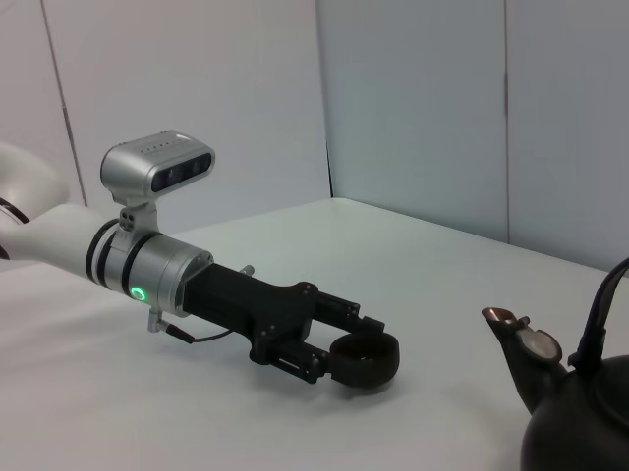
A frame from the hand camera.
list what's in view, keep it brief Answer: robot arm, gripper, mounted camera, small dark cup, black kettle, white table, pale wall panels
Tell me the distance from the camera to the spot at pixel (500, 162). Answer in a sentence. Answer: The depth of the spot at pixel (500, 162) is 72.1 cm.
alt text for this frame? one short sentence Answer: A robot arm with a mounted camera holds a small dark cup near a black kettle on a white table.
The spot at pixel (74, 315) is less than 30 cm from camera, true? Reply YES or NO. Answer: NO.
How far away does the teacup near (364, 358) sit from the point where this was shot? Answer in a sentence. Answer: In this image, the depth of the teacup near (364, 358) is roughly 44.2 cm.
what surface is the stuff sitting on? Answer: a plain white tabletop
